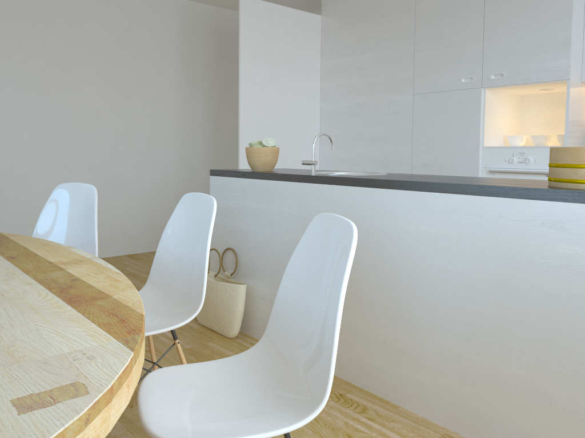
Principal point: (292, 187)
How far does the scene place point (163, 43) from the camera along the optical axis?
5315 mm

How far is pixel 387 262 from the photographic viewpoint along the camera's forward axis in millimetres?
2144

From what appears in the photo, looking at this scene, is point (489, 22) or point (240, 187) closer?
point (240, 187)

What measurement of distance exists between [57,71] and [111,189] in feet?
3.98

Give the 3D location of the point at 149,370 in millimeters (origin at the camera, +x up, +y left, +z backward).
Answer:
(-630, 490, -1730)

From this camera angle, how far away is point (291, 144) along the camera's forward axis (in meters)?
4.77

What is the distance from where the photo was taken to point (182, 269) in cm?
195

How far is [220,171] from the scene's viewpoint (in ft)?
10.2

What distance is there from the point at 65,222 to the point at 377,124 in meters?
2.80

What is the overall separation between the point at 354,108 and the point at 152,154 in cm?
218

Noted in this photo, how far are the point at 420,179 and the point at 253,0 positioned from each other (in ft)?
9.41

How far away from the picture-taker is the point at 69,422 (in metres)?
0.62

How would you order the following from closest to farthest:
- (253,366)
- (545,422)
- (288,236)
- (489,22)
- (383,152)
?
(253,366) < (545,422) < (288,236) < (489,22) < (383,152)

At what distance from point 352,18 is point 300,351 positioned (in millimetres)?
3900

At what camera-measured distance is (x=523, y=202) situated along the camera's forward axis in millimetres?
1697

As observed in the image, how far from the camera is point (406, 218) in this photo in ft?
6.76

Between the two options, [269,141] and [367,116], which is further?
[367,116]

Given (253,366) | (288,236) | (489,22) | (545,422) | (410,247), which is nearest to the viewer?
(253,366)

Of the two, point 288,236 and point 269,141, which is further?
point 269,141

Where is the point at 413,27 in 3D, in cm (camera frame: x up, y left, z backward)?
(130, -99, -413)

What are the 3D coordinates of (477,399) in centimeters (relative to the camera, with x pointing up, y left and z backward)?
(-78, -68, -185)

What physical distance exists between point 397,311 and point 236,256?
116 centimetres

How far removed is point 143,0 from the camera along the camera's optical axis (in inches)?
203
